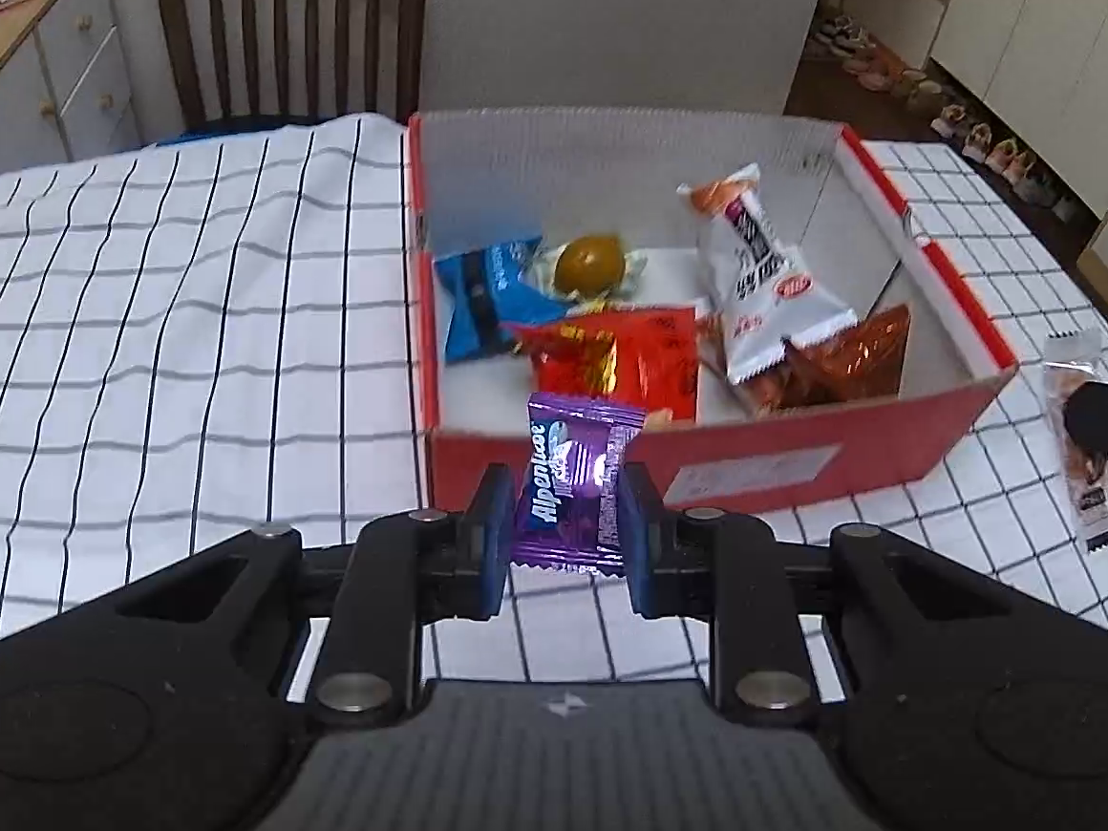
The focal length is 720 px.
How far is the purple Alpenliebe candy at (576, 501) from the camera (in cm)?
15.9
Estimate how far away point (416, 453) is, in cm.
35.1
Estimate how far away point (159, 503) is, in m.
0.304
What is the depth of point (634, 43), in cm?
123.4
